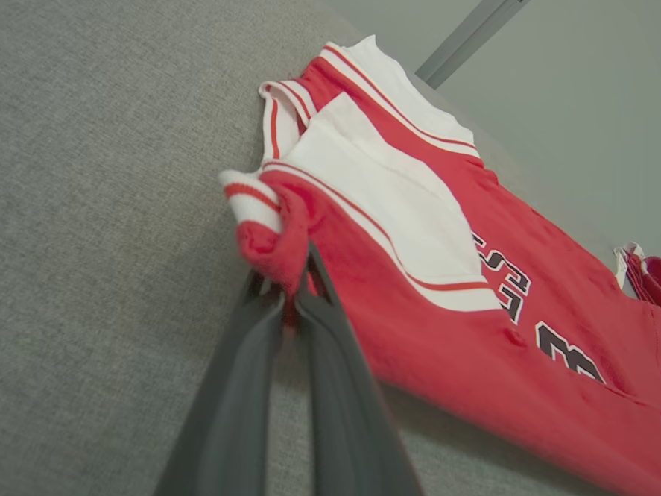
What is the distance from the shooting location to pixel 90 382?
0.102m

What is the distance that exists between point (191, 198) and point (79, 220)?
4.3cm

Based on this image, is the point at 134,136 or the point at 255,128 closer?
the point at 134,136

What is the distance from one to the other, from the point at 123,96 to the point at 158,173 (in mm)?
40

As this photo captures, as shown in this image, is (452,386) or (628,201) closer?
(452,386)

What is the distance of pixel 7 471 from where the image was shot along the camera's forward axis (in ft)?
0.281

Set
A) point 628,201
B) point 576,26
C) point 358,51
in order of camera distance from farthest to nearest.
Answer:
point 628,201, point 576,26, point 358,51

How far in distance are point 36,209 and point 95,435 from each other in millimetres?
74

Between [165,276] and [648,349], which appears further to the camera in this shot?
[648,349]

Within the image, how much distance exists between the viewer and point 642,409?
276 mm

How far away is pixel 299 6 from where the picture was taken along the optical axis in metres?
0.293

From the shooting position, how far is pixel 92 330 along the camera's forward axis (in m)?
0.106

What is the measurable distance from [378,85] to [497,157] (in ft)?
0.527

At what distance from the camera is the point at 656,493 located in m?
0.232

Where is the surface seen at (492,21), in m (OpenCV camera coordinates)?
(0.276, -0.389, 0.639)

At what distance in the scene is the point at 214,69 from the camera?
0.599 ft

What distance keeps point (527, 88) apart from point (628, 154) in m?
0.291

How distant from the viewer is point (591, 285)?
339mm

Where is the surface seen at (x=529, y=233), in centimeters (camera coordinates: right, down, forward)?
(15.7, -1.3, 31.4)

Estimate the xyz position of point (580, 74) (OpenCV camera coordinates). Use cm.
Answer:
(45.8, -32.0, 70.8)

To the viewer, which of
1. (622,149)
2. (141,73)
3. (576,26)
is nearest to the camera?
(141,73)

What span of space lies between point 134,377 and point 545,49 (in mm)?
820

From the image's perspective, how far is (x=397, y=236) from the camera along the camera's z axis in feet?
0.645
